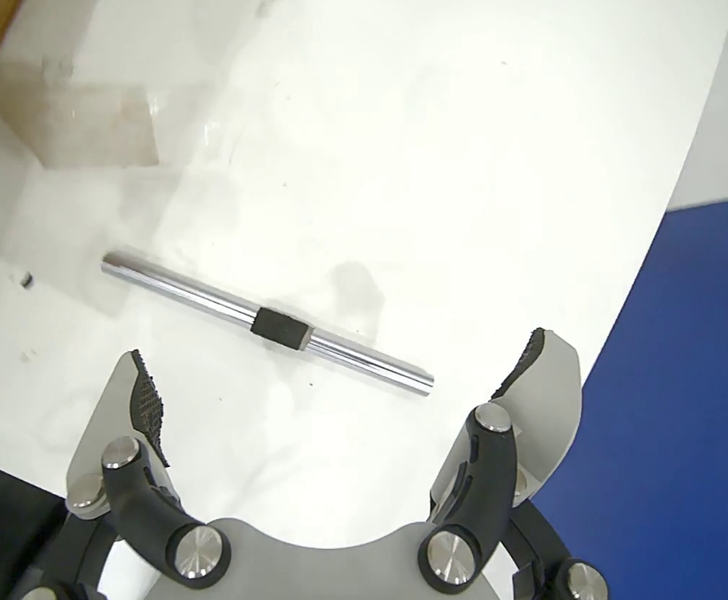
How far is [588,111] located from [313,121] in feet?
0.616

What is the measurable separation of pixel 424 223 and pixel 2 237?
0.918ft

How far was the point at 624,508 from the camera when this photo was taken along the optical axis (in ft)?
1.549

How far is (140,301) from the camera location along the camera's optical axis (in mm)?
220

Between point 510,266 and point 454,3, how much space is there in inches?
6.92

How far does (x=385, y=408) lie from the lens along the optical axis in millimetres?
240

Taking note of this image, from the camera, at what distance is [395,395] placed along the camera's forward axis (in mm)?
240

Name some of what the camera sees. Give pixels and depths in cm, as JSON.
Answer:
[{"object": "polished metal rod", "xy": [233, 310], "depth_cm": 21.7}]

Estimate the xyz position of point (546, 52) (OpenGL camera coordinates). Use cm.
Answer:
(12.1, 16.5, -23.7)

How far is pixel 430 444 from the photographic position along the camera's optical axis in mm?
245

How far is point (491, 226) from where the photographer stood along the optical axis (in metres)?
0.241

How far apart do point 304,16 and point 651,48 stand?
9.52 inches

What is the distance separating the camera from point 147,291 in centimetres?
22.0

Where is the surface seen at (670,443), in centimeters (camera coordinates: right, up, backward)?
(40.7, -19.1, -44.8)

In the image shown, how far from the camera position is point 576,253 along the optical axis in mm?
248
